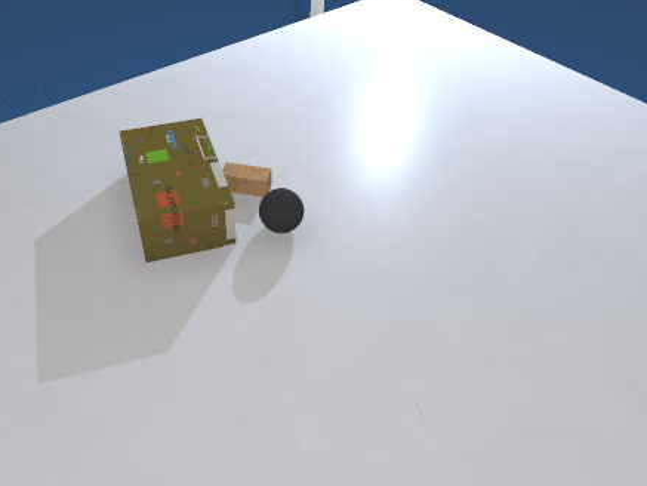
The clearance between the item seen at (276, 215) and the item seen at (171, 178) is 3 centimeters.
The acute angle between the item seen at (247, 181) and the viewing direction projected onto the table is 85°.
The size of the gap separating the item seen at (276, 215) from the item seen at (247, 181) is 3 centimeters.
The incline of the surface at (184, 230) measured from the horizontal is 90°.
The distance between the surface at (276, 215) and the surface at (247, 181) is 10 centimeters.
